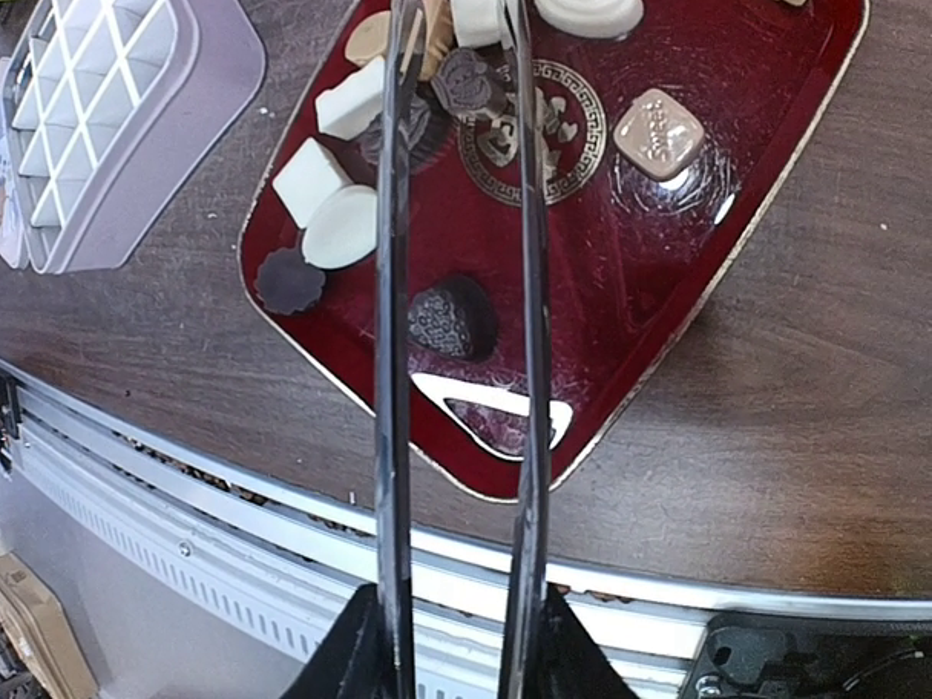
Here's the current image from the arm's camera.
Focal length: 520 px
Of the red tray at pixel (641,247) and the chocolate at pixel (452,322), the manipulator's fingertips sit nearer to the chocolate.
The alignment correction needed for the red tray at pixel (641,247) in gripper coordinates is 6.3 cm to the right and 4.5 cm up.
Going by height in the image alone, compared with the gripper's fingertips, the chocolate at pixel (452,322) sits higher.
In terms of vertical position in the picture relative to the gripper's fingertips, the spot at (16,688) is further down.
